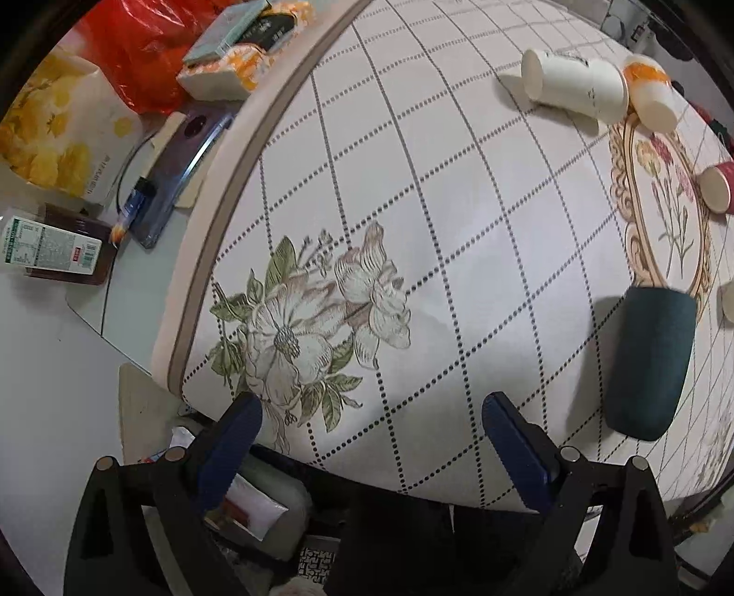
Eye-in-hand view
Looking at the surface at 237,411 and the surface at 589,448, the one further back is the surface at 589,448.
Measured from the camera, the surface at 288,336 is 19.3 centimeters away.
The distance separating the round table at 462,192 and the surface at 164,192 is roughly 26.7 centimeters.
